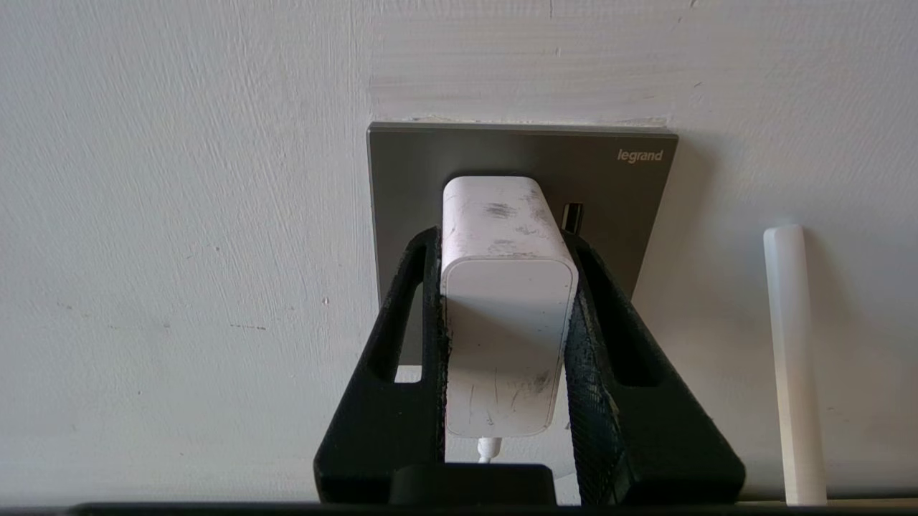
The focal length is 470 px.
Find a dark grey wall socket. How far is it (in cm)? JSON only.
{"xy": [516, 151], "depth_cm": 13.0}
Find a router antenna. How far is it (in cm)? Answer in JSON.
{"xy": [792, 358], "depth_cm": 14.5}
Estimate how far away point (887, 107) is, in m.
0.132
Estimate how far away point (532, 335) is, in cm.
10.8
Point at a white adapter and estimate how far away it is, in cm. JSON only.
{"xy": [503, 315], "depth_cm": 10.5}
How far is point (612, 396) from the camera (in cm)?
7.7
